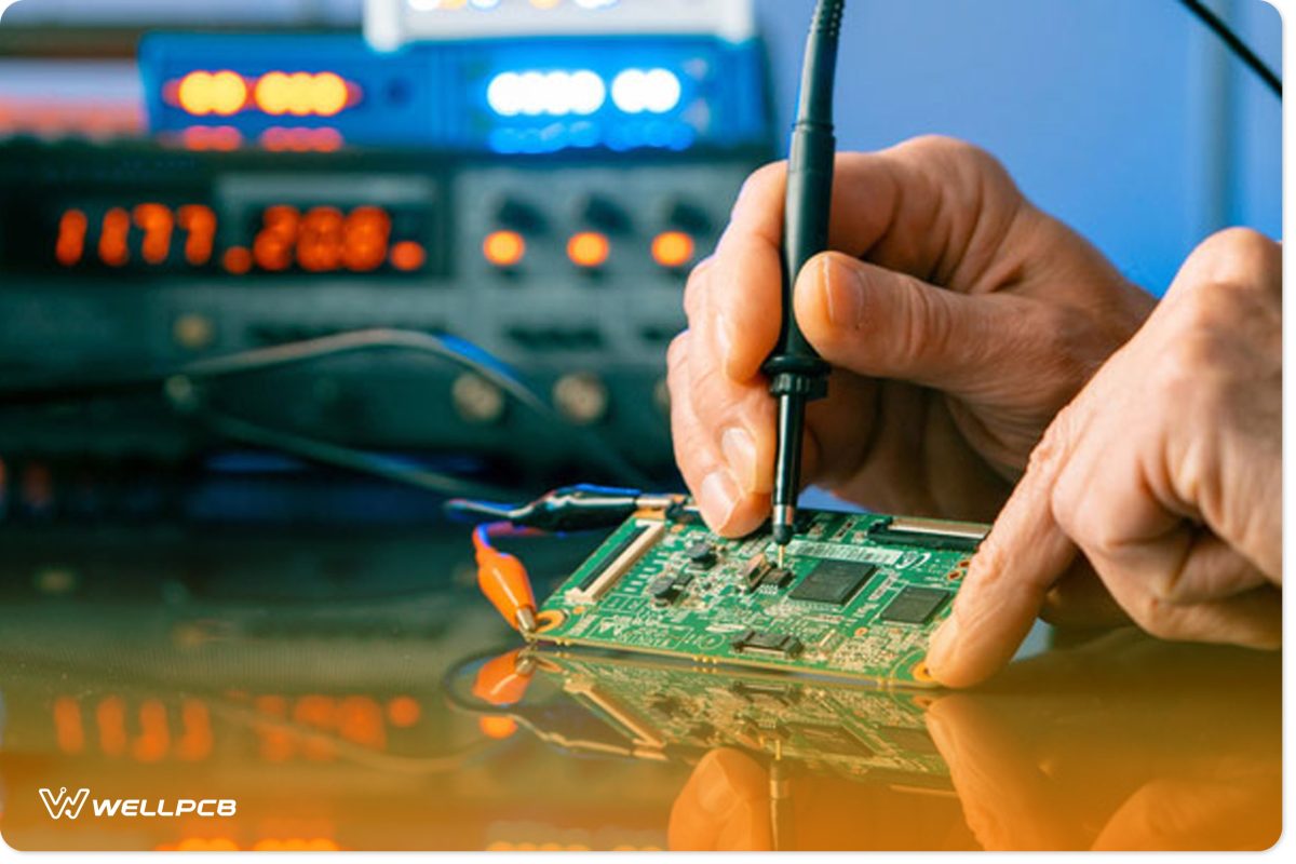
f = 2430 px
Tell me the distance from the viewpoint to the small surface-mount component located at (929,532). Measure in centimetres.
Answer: 61.3
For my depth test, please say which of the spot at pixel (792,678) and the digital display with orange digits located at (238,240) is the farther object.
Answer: digital display with orange digits located at (238,240)
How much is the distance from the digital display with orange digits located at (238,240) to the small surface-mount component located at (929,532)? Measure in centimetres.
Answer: 38.7
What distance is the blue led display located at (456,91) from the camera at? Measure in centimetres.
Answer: 95.0
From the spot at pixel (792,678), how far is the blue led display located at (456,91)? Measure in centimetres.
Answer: 43.4
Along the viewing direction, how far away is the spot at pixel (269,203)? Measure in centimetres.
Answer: 91.0
